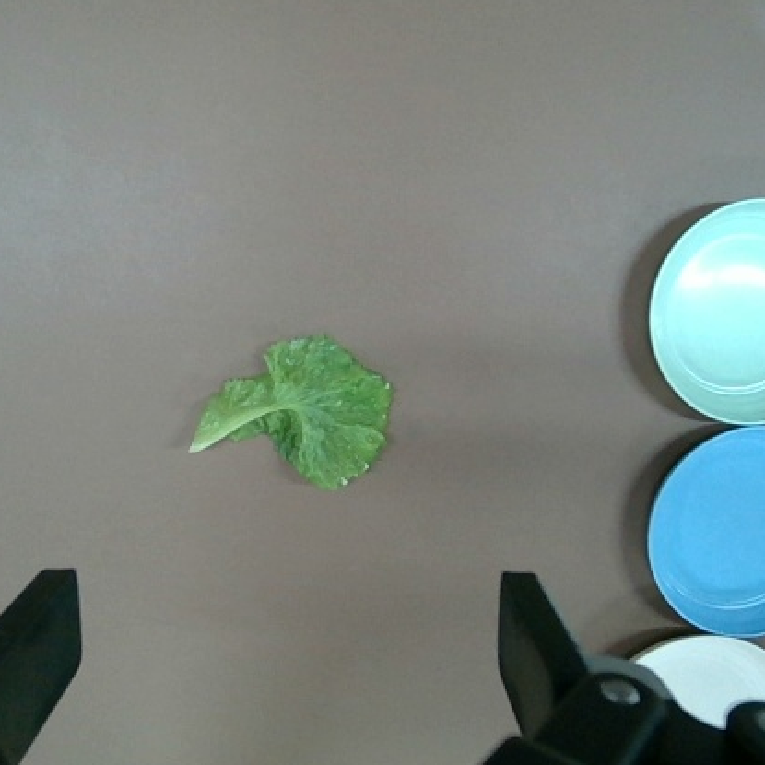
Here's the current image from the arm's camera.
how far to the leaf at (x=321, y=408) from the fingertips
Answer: 440 millimetres, roughly.
